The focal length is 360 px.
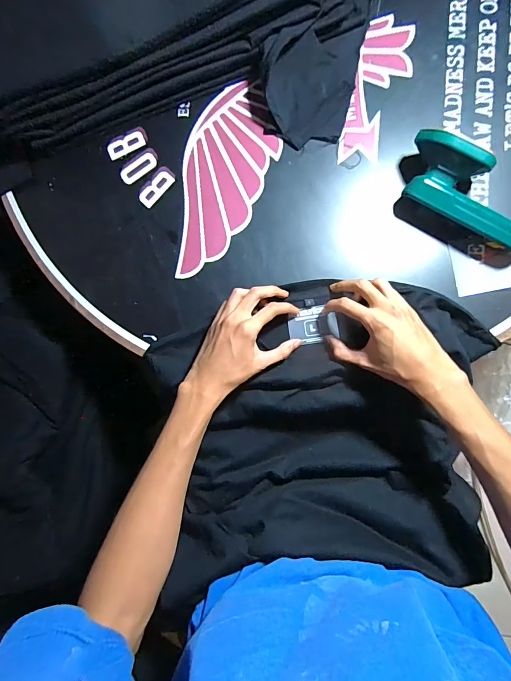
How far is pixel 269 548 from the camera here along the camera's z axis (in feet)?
1.39

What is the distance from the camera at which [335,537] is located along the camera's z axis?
43.1cm

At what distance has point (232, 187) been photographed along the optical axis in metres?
0.52

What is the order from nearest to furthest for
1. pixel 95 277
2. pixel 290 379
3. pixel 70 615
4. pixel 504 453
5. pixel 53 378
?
pixel 70 615, pixel 504 453, pixel 290 379, pixel 95 277, pixel 53 378

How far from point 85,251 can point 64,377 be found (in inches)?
8.87

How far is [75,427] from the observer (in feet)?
2.14

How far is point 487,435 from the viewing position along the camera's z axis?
1.226ft

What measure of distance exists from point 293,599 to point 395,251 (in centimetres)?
43.5

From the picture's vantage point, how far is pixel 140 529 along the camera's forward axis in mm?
375

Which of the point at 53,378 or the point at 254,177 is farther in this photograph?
the point at 53,378

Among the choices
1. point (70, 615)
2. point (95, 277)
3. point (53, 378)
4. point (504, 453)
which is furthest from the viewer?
point (53, 378)

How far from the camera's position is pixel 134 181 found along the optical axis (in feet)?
1.78

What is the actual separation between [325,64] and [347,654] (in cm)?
65.7

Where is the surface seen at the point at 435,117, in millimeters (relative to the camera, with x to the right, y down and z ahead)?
(252, -314, 505)

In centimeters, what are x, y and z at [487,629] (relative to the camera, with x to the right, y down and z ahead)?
(25.4, 31.6, 39.3)

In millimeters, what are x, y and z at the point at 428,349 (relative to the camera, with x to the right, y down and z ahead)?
(196, 10, 408)

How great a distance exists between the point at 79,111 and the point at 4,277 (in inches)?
18.31

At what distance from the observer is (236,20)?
0.47 metres

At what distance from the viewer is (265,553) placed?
0.42m

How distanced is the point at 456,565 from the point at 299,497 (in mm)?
193

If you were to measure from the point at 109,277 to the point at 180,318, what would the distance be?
129 millimetres

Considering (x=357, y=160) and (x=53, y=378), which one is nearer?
(x=357, y=160)
